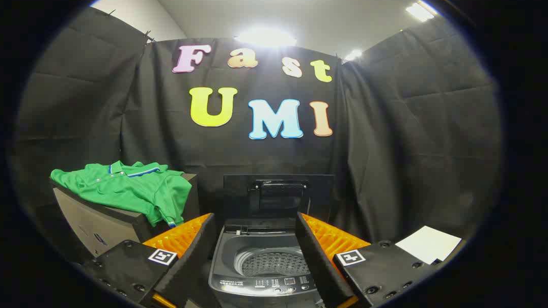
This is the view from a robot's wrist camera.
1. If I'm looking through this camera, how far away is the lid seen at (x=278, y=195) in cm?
About 50.6 cm from the camera.
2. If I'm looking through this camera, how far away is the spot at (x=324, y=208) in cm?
About 52.9 cm from the camera.
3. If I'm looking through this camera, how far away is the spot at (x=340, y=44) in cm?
About 234.9 cm from the camera.
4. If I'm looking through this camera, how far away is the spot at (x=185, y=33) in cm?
About 194.3 cm from the camera.
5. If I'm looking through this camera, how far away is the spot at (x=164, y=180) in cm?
About 30.7 cm from the camera.
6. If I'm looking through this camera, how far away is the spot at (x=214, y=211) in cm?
About 97.0 cm from the camera.
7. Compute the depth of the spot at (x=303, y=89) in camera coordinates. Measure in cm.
The spot at (x=303, y=89) sits about 119.2 cm away.
